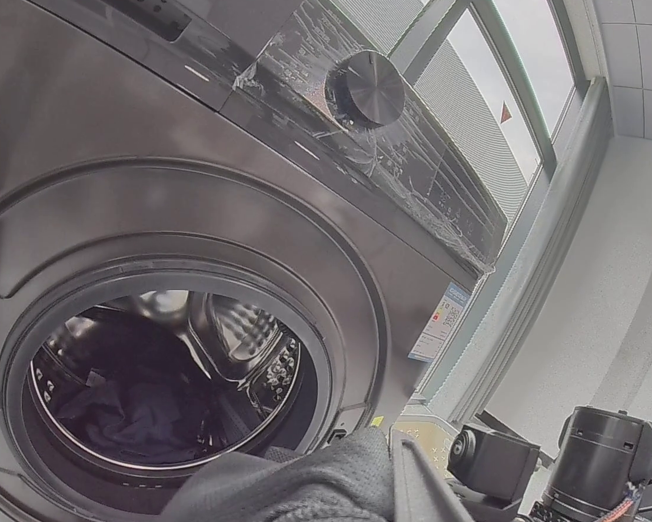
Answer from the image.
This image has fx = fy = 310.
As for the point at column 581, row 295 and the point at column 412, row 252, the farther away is the point at column 581, row 295.
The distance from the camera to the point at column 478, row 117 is one hundred thirty-two centimetres.
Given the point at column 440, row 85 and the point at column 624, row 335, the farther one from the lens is the point at column 624, row 335.
